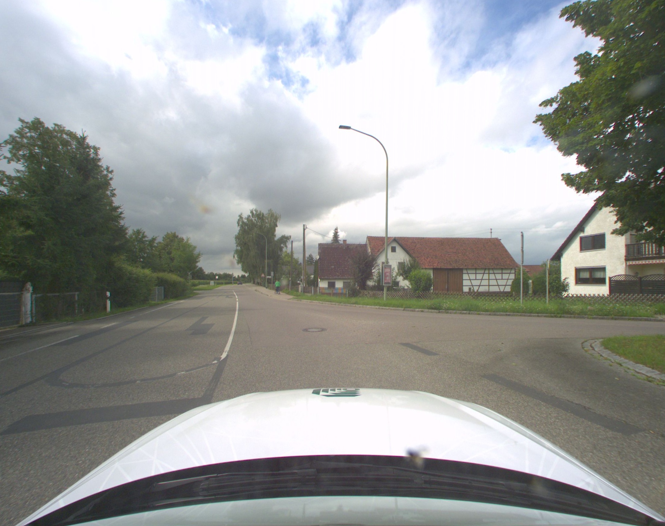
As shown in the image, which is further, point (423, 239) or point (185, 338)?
point (423, 239)

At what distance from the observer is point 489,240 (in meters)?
45.2

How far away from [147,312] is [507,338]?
1653 centimetres

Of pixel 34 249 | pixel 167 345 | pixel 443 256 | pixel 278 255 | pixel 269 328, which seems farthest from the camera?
pixel 278 255

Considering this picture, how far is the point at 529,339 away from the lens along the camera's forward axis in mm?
7023

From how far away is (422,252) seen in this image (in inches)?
1660

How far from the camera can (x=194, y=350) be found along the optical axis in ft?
21.5

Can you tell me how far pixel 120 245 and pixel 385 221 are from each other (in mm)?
15437

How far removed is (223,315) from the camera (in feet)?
44.3

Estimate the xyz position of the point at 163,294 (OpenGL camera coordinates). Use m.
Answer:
(-15.54, -2.86, -26.61)

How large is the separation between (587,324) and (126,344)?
13.8 m

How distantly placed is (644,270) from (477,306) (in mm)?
18934

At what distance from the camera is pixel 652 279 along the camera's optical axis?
845 inches

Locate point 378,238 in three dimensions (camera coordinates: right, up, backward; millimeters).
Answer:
(6937, 3625, -44143)

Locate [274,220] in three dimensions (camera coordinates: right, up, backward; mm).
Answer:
(-14680, 10406, -73644)

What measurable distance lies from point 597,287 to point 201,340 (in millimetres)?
30013

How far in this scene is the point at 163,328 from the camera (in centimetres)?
978

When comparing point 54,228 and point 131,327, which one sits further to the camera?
point 54,228

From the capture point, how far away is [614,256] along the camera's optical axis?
22755 mm

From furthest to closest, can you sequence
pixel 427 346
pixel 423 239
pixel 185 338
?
pixel 423 239, pixel 185 338, pixel 427 346

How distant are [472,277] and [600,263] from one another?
680 inches

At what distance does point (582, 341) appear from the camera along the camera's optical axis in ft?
22.1
